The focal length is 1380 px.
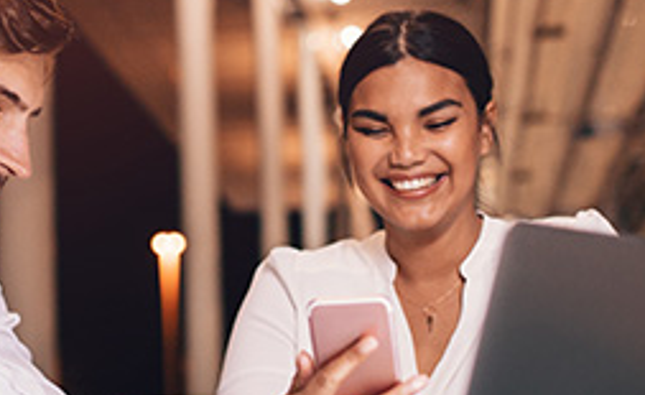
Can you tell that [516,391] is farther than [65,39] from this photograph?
No

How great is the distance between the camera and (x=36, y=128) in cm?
511

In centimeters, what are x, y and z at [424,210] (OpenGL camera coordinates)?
(15, -2, -208)

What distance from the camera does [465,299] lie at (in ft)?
6.55

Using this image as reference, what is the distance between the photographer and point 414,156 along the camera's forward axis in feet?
6.86

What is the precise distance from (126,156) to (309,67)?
1948 millimetres

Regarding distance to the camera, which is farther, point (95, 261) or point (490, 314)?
point (95, 261)

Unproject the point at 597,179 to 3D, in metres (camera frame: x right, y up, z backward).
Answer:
(2.50, 0.16, -12.96)

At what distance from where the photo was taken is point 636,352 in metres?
1.07

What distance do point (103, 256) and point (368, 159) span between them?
33.1 ft

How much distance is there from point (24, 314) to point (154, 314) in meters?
8.73

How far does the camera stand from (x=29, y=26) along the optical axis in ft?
5.77

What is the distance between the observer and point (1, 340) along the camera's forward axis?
1.87 meters

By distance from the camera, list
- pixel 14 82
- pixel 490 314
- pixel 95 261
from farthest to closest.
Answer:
pixel 95 261, pixel 14 82, pixel 490 314

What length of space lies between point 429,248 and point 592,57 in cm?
681

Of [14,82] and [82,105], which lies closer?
[14,82]

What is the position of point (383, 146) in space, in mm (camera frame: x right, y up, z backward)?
(91, 77, -2120)

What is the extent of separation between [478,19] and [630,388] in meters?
10.7

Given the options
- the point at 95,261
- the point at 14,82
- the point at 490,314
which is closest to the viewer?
the point at 490,314

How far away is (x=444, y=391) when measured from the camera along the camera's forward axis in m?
1.89

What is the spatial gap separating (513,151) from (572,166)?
595mm

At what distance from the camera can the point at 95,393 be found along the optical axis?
13.3 metres

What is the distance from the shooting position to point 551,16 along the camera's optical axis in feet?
29.8
